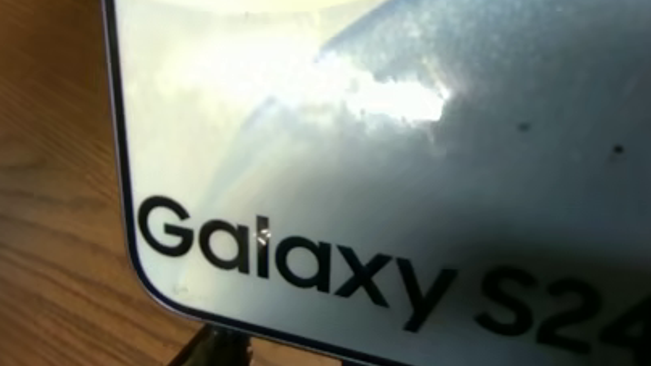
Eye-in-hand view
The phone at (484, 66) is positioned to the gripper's right.
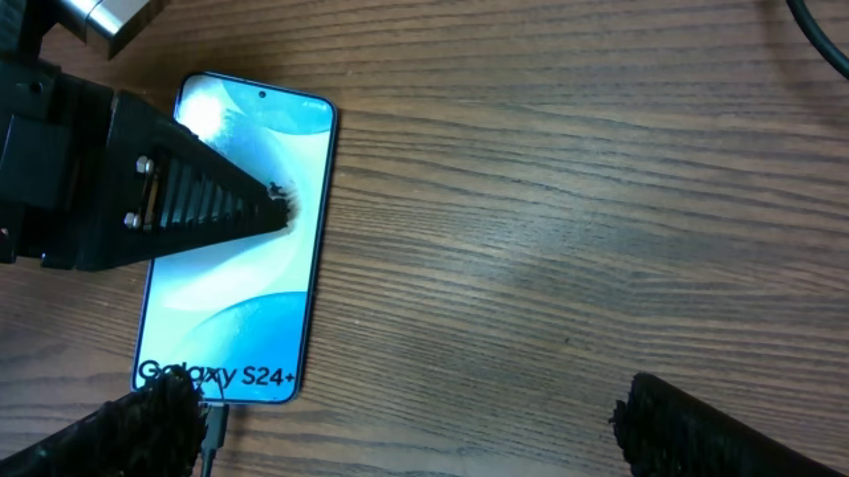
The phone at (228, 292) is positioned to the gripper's left.
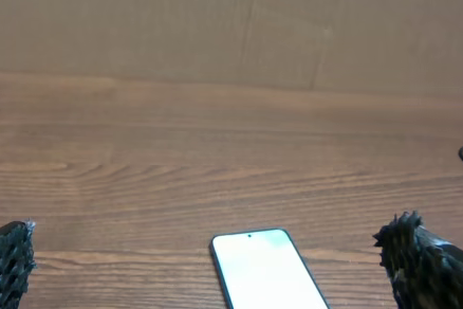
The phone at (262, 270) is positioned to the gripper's right.
